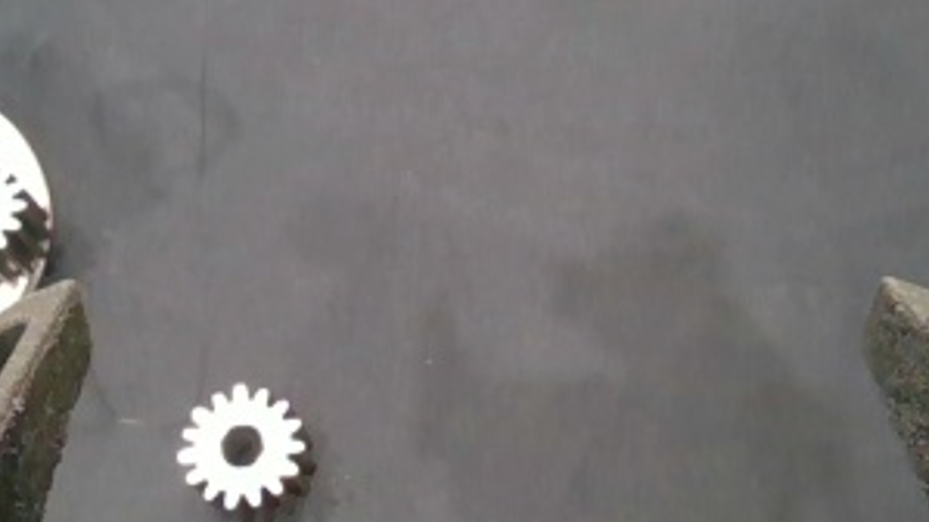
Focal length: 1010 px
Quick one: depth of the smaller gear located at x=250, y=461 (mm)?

351 mm

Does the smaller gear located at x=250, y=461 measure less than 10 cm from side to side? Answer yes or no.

Yes

